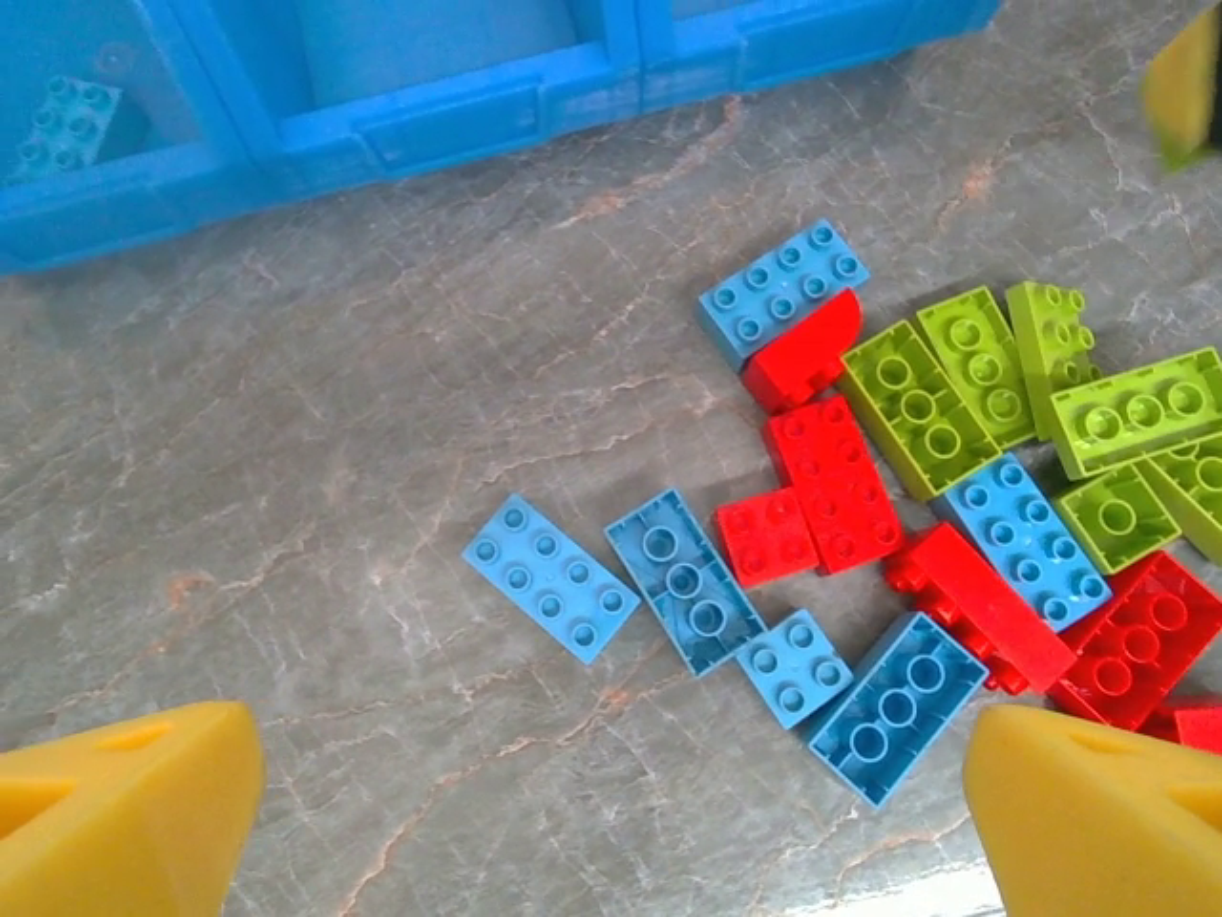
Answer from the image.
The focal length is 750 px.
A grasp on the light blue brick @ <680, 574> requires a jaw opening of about 32 mm.
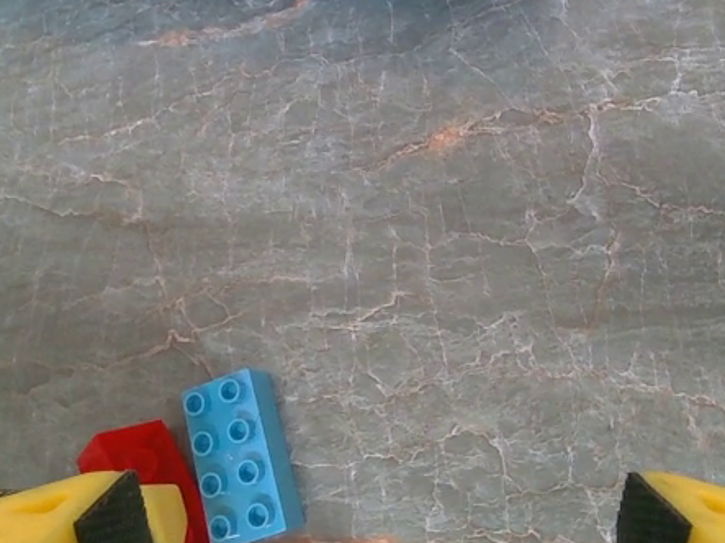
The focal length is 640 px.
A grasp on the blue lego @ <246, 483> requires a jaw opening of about 36 mm.
